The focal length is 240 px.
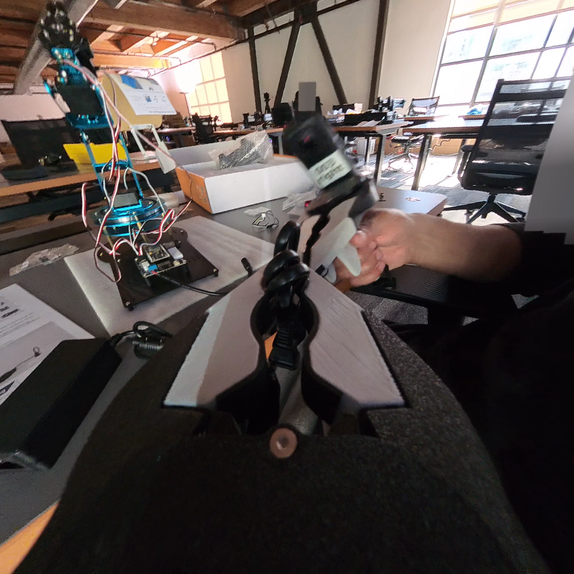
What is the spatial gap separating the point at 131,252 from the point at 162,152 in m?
0.58

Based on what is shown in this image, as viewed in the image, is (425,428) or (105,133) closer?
(425,428)

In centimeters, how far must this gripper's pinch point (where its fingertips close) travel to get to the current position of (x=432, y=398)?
10.6

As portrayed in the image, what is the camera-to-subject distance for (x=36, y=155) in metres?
2.04

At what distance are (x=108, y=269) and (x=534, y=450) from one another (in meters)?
0.55

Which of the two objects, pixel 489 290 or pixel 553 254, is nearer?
pixel 553 254

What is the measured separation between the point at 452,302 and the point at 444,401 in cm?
37.1

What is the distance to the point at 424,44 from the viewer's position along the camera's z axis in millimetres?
4762

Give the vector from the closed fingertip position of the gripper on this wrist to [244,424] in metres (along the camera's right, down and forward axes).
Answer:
(-0.034, 0.124, 0.038)

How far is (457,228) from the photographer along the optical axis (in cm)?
34.0

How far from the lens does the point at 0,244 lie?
21.02 inches

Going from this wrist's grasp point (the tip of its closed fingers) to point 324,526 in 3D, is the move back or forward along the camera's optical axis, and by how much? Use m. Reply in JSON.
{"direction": "back", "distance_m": 0.112}

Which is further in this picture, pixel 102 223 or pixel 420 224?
pixel 102 223

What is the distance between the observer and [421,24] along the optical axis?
4654 mm

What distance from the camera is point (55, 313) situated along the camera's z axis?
12.66 inches

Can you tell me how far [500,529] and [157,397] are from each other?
0.08 m

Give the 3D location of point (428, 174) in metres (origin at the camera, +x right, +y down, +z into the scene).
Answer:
(2.192, -1.738, 3.729)

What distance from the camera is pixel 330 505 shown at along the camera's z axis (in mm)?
43

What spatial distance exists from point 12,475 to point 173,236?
39.4cm

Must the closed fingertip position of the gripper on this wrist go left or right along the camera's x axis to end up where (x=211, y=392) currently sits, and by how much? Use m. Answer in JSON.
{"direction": "left", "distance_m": 0.021}

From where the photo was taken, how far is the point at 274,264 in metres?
0.11

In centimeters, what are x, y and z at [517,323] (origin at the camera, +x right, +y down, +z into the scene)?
(22.8, 3.6, 23.8)

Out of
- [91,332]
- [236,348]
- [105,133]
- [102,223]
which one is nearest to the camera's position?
[236,348]

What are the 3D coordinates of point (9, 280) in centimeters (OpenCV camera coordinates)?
(-46.6, -1.1, 40.4)

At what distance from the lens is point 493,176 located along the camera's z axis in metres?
1.79

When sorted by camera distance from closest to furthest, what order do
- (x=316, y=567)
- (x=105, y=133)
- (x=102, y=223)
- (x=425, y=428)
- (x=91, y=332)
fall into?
(x=316, y=567), (x=425, y=428), (x=91, y=332), (x=102, y=223), (x=105, y=133)

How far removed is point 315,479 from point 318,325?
0.05 meters
